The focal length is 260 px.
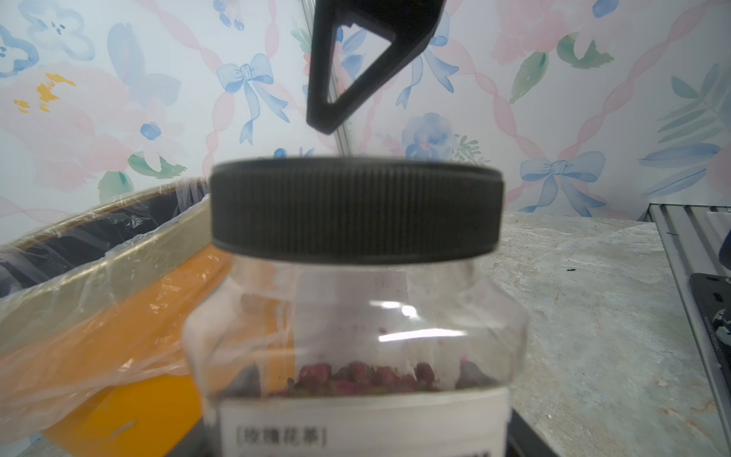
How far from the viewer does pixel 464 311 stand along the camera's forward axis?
66mm

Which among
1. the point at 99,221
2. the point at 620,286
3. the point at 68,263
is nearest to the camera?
the point at 68,263

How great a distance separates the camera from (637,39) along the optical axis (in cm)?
40.9

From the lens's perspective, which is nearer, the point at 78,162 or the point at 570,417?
the point at 570,417

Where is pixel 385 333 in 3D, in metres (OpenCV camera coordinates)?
(0.006, 0.023, 0.062)

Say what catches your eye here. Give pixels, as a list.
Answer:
- squarish labelled jar (355, 336)

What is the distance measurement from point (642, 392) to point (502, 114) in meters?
0.501

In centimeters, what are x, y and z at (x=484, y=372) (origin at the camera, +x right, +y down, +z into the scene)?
(3.1, 3.2, 6.3)

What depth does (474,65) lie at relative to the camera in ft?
1.804

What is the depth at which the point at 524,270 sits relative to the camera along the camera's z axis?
0.430m

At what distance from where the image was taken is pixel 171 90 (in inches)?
19.17

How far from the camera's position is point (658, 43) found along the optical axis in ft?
1.309

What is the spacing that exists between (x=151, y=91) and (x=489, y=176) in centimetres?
61.8

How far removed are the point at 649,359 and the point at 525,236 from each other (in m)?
0.249

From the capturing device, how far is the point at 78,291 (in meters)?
0.150

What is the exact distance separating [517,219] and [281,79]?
2.137ft

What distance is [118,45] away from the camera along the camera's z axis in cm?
42.5

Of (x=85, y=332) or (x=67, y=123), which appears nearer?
(x=85, y=332)
